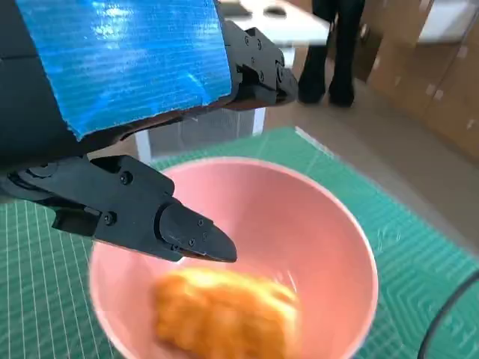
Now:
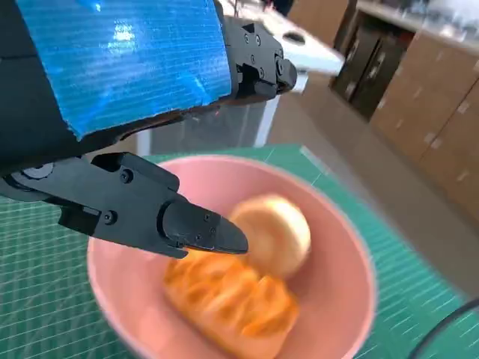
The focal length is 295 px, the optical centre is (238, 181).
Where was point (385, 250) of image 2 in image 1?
[392, 222]
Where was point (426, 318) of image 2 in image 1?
[440, 284]
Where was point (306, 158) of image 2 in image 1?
[302, 138]
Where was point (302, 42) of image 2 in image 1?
[283, 14]
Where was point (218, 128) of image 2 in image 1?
[213, 117]
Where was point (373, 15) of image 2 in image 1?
out of view
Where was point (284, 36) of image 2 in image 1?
[265, 12]
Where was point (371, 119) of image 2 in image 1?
[368, 80]
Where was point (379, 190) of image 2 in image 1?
[385, 151]
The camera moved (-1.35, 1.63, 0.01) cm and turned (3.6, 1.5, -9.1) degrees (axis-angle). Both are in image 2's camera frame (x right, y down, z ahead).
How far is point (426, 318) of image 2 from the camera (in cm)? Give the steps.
In image 1: (440, 284)
Lens distortion: small
Corrected for the turn = (440, 284) rotated by (-3.6, -1.5, 9.1) degrees = (414, 334)
Disparity in y = 334 − 318 = 16 px
Pixels from centre = 334 − 181 = 153 px
Depth = (focal length × move down − pixels from centre × move ahead) / disparity = (295 × 1.63 − 153 × 0.01) / 16 = (480.85 − 1.53) / 16 = 479.32 / 16 = 30.0 cm
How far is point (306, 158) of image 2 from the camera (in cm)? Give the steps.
In image 1: (302, 138)
Lens distortion: small
Corrected for the turn = (302, 138) rotated by (-3.6, -1.5, 9.1) degrees = (298, 167)
Disparity in y = 167 − 158 = 9 px, too small to triangulate
Depth ≈ 53.1 cm
